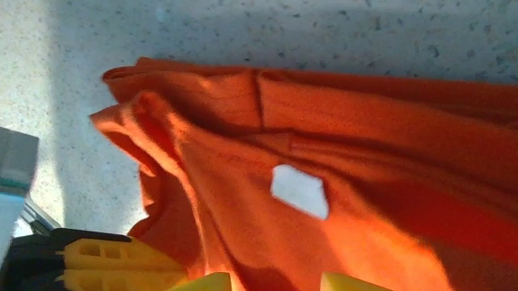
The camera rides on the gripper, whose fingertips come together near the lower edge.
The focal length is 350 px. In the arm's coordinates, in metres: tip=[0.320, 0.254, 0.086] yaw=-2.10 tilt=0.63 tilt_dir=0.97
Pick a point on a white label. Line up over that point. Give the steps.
White label: pixel (298, 190)
Where the gripper would land: (343, 219)
Gap right in the image ≈ -0.019 m
Gap up in the image ≈ 0.005 m
Image right, in the arm's axes = (cos(yaw), sin(yaw)) = (cos(-2.10), sin(-2.10)) = (-0.505, -0.863)
Image up, in the arm's axes = (-sin(yaw), cos(yaw)) = (0.863, -0.505)
Move = gap right × image right + gap up × image up = -0.019 × (-0.505, -0.863) + 0.005 × (0.863, -0.505) = (0.014, 0.014) m
Target = tip + move = (0.320, 0.254) + (0.014, 0.014) = (0.334, 0.268) m
Length of the move = √(0.014² + 0.014²) = 0.01980 m
Lined up before the move (within 0.02 m)? 0.01980 < 0.02, so yes
